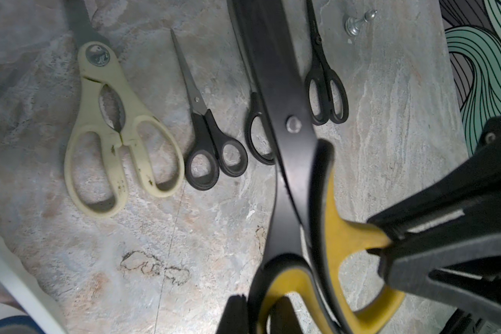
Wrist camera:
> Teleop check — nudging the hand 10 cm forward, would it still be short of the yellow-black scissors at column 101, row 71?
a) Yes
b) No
a)
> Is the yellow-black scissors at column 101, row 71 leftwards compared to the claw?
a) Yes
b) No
a)
